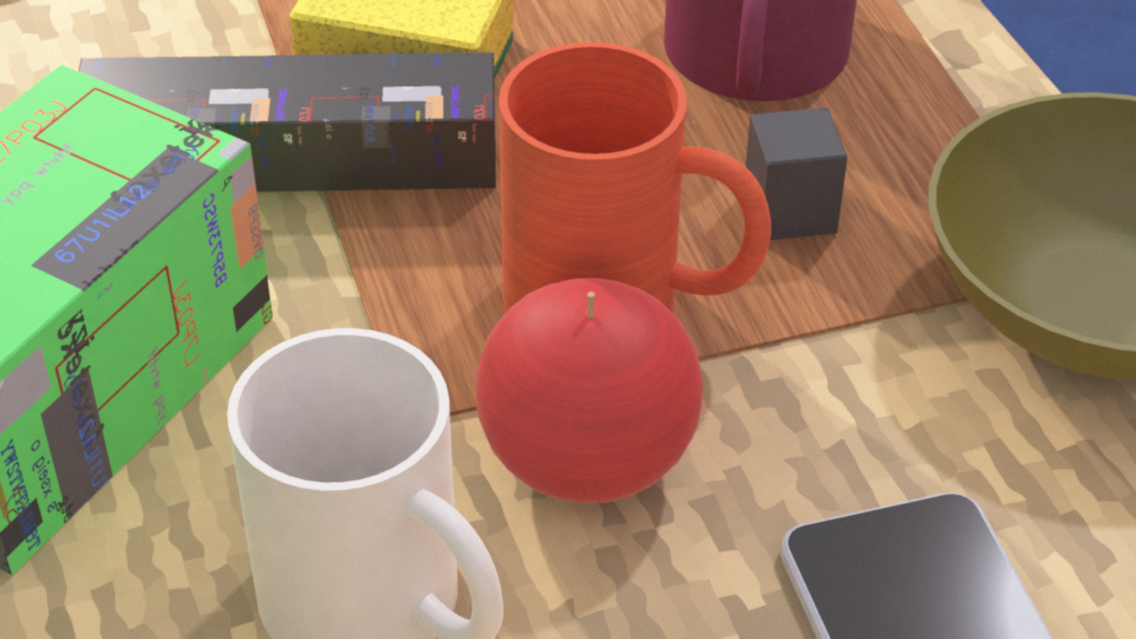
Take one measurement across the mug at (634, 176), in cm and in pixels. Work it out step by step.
True span ≈ 9.3 cm
Edge pixels: (500, 180), (752, 174)
Apparent span = sqrt((752 - 500)^2 + (180 - 174)^2) = 252 px
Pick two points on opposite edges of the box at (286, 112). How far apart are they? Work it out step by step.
True span ≈ 5.8 cm
Edge pixels: (286, 55), (288, 191)
Apparent span = sqrt((288 - 286)^2 + (191 - 55)^2) = 136 px
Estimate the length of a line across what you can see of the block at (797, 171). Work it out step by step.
True span ≈ 5.2 cm
Edge pixels: (791, 111), (804, 236)
Apparent span = sqrt((804 - 791)^2 + (236 - 111)^2) = 126 px
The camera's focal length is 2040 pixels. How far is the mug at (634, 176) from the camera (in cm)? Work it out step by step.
Depth = focal length * true span / apparent span = 2040 * 9.3 / 252 = 75.3 cm
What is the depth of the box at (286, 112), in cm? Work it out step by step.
Depth = focal length * true span / apparent span = 2040 * 5.8 / 136 = 87.0 cm
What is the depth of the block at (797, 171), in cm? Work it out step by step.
Depth = focal length * true span / apparent span = 2040 * 5.2 / 126 = 84.2 cm
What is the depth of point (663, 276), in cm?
78.7
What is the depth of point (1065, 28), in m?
2.26
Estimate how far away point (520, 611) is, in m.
0.71
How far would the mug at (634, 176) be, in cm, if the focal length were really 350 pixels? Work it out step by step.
Depth = focal length * true span / apparent span = 350 * 9.3 / 252 = 12.9 cm
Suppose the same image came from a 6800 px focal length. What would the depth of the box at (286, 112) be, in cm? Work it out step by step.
Depth = focal length * true span / apparent span = 6800 * 5.8 / 136 = 290.0 cm
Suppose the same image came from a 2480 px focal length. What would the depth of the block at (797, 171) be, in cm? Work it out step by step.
Depth = focal length * true span / apparent span = 2480 * 5.2 / 126 = 102.3 cm
